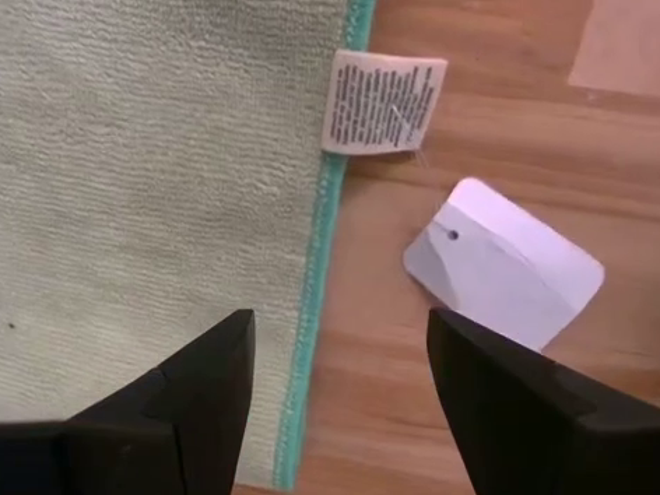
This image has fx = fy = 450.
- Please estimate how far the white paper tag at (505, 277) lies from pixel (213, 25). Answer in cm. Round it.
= 11
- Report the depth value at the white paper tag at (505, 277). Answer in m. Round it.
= 0.14
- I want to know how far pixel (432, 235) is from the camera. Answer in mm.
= 136
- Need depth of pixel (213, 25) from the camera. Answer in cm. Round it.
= 12
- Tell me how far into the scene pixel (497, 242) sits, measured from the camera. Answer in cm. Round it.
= 13
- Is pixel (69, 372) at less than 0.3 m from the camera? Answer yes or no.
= Yes
